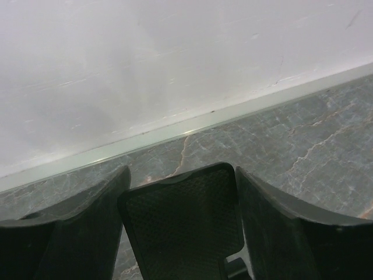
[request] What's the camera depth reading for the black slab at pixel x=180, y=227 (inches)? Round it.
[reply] 5 inches.
